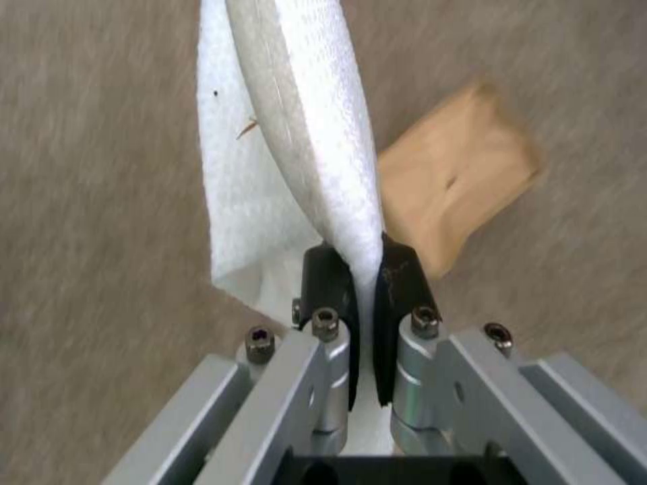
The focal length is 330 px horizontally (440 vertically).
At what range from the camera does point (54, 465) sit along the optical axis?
1.005 ft

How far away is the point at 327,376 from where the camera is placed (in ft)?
0.286

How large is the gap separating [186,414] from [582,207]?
456 mm

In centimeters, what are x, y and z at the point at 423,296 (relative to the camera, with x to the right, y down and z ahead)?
(3.1, 1.2, 10.2)

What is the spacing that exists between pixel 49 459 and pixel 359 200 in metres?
0.372

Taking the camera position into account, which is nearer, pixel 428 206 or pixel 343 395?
pixel 343 395

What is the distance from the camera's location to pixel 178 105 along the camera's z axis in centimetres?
40.0

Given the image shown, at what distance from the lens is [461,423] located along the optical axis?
0.256ft

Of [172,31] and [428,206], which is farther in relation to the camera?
[172,31]

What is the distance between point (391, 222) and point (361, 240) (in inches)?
6.98

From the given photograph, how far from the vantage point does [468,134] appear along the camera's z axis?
30.6cm

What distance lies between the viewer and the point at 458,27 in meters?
0.436

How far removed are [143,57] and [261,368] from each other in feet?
1.442

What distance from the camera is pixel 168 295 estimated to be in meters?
0.342

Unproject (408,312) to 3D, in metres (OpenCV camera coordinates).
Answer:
(0.025, 0.015, 0.098)

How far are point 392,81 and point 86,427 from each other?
435 millimetres

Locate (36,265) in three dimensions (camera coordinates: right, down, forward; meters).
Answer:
(-0.301, 0.018, 0.342)

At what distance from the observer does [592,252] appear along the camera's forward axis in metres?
0.368

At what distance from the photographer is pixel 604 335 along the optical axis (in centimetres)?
34.7

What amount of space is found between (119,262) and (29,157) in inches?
5.67

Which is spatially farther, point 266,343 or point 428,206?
point 428,206

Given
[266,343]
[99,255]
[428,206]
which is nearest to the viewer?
[266,343]

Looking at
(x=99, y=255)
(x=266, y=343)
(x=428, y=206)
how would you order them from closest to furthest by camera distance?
(x=266, y=343)
(x=428, y=206)
(x=99, y=255)
